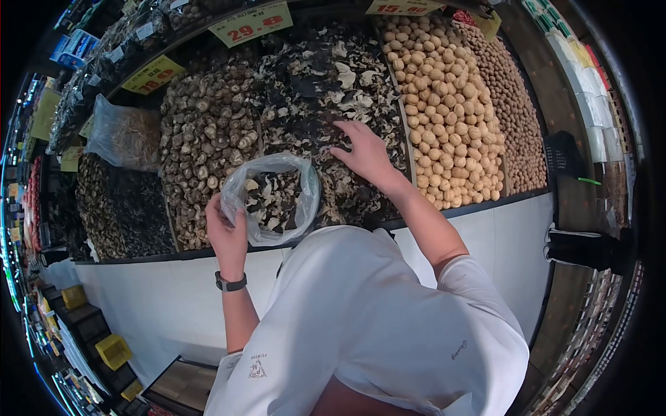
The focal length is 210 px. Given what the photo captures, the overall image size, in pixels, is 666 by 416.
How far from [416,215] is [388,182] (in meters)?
0.085

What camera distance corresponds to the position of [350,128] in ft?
1.330

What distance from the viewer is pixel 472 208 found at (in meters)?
0.597

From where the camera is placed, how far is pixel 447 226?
371 millimetres

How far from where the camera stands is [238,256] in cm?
36.0

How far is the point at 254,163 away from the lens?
40.7 centimetres

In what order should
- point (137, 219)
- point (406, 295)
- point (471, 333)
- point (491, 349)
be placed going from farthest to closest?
1. point (137, 219)
2. point (406, 295)
3. point (471, 333)
4. point (491, 349)

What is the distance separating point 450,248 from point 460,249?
25mm

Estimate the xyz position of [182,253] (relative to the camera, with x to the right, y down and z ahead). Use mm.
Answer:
(-542, 156, 674)

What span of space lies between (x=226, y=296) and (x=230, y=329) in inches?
3.01

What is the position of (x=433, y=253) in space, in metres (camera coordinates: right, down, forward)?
(0.221, 0.082, 0.386)

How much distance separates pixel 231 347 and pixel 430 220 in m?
0.486

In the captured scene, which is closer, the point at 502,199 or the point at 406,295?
the point at 406,295

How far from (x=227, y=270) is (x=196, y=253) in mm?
429

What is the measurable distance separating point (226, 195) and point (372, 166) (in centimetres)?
29.4

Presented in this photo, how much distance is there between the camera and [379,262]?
34.5cm

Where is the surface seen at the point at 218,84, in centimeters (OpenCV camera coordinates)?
(-31.2, -37.9, 48.4)

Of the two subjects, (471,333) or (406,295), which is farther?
(406,295)

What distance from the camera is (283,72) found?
490 mm

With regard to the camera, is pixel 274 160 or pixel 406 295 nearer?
pixel 406 295

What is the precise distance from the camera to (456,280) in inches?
10.93

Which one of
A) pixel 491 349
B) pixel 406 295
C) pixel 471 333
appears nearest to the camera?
pixel 491 349

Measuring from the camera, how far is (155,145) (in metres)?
0.506
